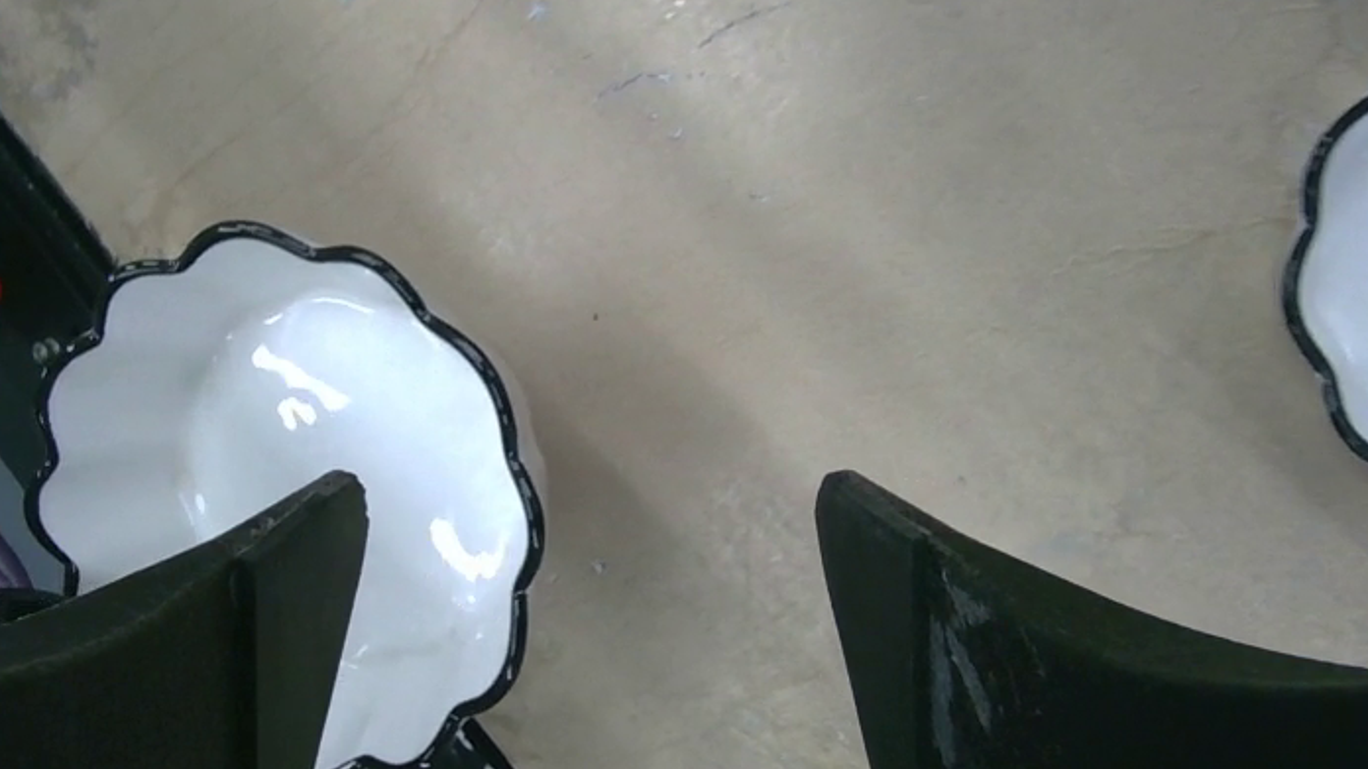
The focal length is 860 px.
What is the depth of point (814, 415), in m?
0.300
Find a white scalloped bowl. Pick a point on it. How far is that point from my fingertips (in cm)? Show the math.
Where the fingertips would meet: pixel (590, 485), depth ≈ 15.0 cm
White scalloped bowl: pixel (274, 372), depth ≈ 23.3 cm
Ahead = object depth − fingertip depth = 23.3 − 15.0 = 8.3 cm
Right of the fingertips ≈ -8.7 cm
Down from the fingertips ≈ -2.2 cm
Straight-line distance = √(ahead² + right² + down²) = √(8.3² + (-8.7)² + (-2.2)²) = 12.2 cm
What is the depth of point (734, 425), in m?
0.311
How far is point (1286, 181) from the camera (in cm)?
24.0
